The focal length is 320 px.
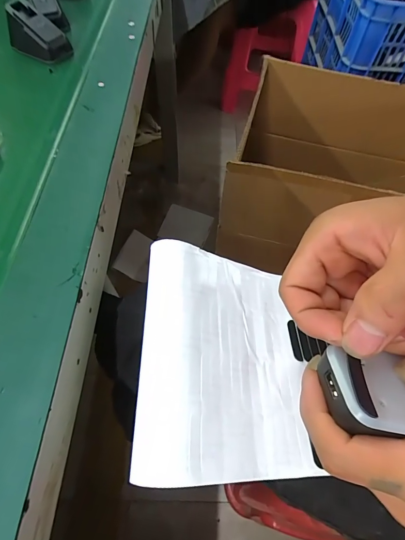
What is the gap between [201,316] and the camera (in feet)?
0.782

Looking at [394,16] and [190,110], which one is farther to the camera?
[190,110]

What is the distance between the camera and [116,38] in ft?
1.359

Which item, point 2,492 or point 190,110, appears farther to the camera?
point 190,110

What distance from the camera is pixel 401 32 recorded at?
62.3cm

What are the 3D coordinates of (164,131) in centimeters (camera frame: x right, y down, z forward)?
(-12.4, -46.3, 107.0)

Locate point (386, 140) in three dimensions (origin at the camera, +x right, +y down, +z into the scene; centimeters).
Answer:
(45.0, -31.6, 77.1)

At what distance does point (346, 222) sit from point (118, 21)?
44.1cm

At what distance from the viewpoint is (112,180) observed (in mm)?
318

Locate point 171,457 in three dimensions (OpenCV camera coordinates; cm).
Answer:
(-1.9, 11.5, 19.0)

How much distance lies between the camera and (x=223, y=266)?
0.900ft

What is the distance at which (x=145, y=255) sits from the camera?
3.613 feet

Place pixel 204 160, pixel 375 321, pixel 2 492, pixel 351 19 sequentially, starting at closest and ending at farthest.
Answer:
pixel 375 321 < pixel 2 492 < pixel 351 19 < pixel 204 160

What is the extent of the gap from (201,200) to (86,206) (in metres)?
1.038

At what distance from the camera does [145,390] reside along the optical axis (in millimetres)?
205

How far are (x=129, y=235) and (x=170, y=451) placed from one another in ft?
3.236

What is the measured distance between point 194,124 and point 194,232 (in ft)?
1.646

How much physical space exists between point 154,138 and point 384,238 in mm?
1397

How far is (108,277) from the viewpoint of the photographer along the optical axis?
1016 mm

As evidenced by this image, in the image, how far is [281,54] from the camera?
1.512 metres

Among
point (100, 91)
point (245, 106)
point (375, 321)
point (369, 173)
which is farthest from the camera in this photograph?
point (245, 106)

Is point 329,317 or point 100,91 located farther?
point 100,91

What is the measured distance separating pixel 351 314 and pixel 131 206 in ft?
3.520
